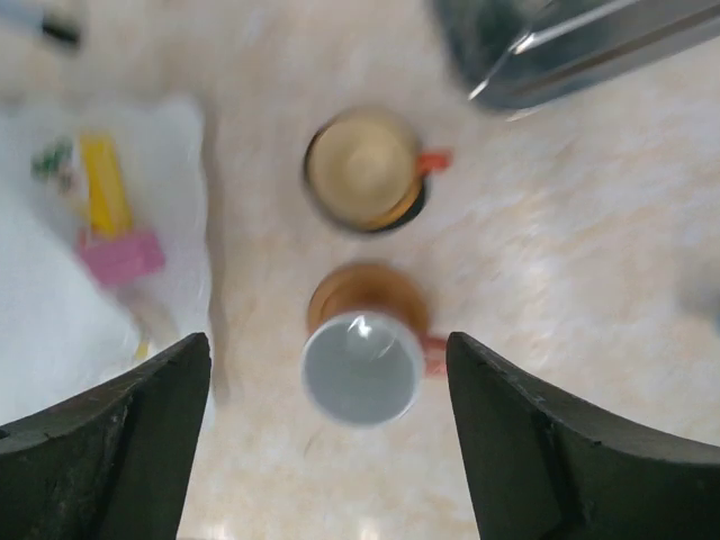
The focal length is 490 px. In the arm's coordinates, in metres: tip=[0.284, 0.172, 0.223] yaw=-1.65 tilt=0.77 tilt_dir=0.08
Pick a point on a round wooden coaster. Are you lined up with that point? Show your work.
Round wooden coaster: at (366, 286)
Going straight down, the gripper lands at: (376, 269)
Offset right in the image ~ -0.007 m
Offset up in the image ~ -0.012 m
Image right, in the arm's axes = (cos(yaw), sin(yaw)) = (cos(-1.65), sin(-1.65)) = (-0.079, -0.997)
Image up, in the arm's axes = (-sin(yaw), cos(yaw)) = (0.997, -0.079)
Move = offset right * image right + offset up * image up = -0.007 * (-0.079, -0.997) + (-0.012) * (0.997, -0.079) = (-0.011, 0.008) m
Target = tip + move = (0.284, 0.172) + (-0.011, 0.008) = (0.273, 0.180) m
Length of the move = sqrt((-0.011)**2 + 0.008**2) = 0.014 m
Lined up (within 0.02 m)? 0.014 < 0.02, so yes
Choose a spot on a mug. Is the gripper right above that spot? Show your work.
Mug: at (369, 165)
Going straight down, the gripper lands at: (376, 269)
Offset right in the image ~ -0.001 m
Offset up in the image ~ 0.068 m
Image right, in the arm's axes = (cos(yaw), sin(yaw)) = (cos(-1.65), sin(-1.65)) = (-0.079, -0.997)
Image up, in the arm's axes = (-sin(yaw), cos(yaw)) = (0.997, -0.079)
Move = offset right * image right + offset up * image up = -0.001 * (-0.079, -0.997) + 0.068 * (0.997, -0.079) = (0.068, -0.004) m
Target = tip + move = (0.284, 0.172) + (0.068, -0.004) = (0.352, 0.168) m
Length of the move = sqrt(0.068**2 + (-0.004)**2) = 0.068 m
Lined up (within 0.02 m)? 0.068 >= 0.02, so no
